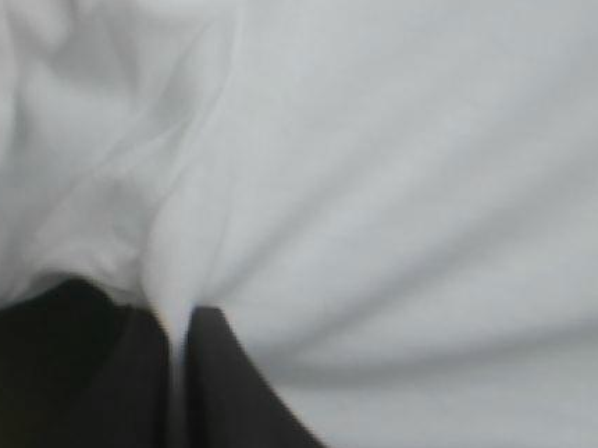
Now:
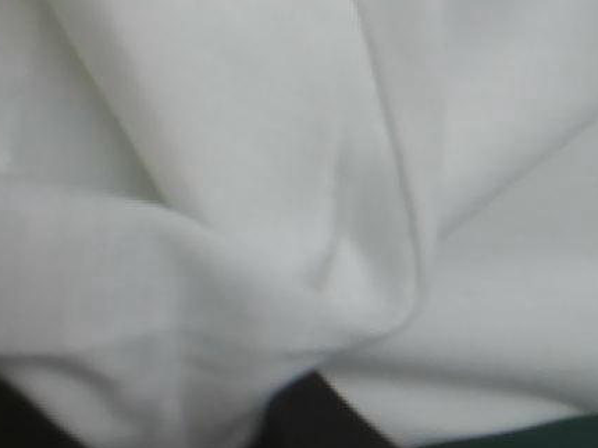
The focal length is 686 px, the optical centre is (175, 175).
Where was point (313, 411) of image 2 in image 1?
on the gripper
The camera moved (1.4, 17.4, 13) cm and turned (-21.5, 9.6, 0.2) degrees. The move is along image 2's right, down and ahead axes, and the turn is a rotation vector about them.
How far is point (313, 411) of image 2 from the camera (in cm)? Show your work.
Same point in image 1: it moves with the camera, so can't triangulate
Depth by eye ≈ 8.3 cm
